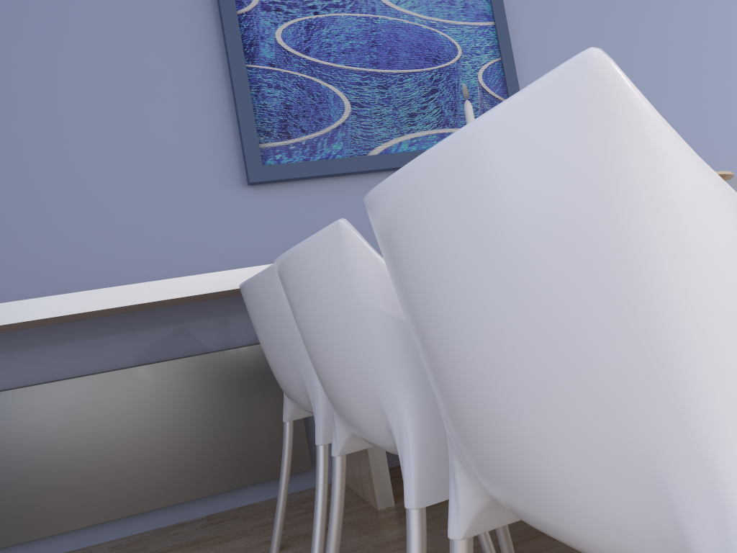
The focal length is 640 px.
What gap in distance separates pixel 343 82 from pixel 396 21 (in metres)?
0.37

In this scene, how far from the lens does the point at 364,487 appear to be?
2183mm

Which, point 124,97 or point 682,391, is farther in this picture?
point 124,97

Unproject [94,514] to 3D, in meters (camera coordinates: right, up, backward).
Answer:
(-0.93, -0.80, -2.16)

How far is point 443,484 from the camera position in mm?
921

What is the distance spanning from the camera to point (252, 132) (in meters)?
2.45

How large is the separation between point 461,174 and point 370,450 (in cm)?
173

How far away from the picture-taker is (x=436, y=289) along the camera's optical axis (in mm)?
541

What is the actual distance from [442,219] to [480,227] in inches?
1.6

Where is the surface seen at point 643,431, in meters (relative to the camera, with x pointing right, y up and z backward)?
(0.18, -0.10, -0.42)

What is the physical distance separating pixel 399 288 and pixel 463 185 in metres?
0.19

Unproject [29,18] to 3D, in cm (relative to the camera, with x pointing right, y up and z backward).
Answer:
(-123, 93, -231)

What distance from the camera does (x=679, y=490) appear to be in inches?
16.1

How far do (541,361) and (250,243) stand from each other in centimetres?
211

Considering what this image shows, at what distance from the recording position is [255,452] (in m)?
2.33

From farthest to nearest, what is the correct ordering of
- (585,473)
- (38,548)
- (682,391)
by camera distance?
(38,548)
(585,473)
(682,391)

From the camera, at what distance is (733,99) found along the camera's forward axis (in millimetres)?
3309

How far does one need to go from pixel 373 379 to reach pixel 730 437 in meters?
0.61

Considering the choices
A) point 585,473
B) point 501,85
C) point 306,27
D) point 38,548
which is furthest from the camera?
point 501,85

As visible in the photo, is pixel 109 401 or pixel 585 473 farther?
pixel 109 401

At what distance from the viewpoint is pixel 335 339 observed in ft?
3.30

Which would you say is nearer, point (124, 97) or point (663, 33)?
point (124, 97)

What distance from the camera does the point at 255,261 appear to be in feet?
8.14
